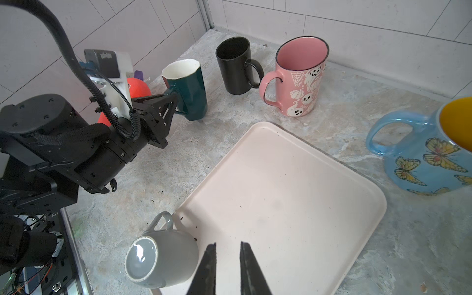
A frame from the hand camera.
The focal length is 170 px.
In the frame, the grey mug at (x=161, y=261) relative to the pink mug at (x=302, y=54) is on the left.
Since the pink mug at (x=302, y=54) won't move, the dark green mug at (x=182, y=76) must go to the right in the image to meet it.
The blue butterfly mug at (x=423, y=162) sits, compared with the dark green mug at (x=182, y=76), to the right in the photo.
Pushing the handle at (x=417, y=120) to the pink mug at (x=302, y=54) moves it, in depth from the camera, farther
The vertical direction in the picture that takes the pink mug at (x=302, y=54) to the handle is down.
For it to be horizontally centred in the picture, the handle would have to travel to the left.
